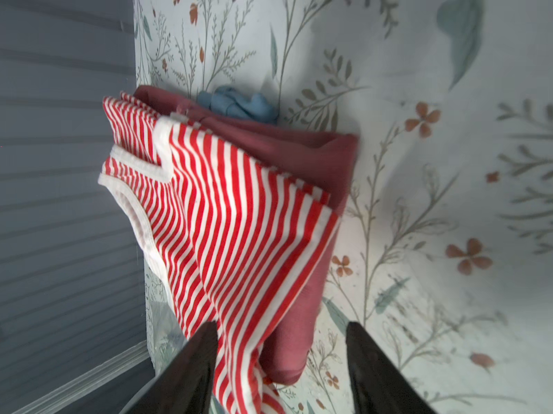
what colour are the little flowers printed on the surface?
rusty orange-brown
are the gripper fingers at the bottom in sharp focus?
no, they look dark and blurry.
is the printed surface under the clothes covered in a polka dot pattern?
no, it has a pattern of leaves, stems and small flowers.
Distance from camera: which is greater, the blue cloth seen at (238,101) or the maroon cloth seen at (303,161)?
When the blue cloth seen at (238,101) and the maroon cloth seen at (303,161) are compared by camera distance, the farther is the blue cloth.
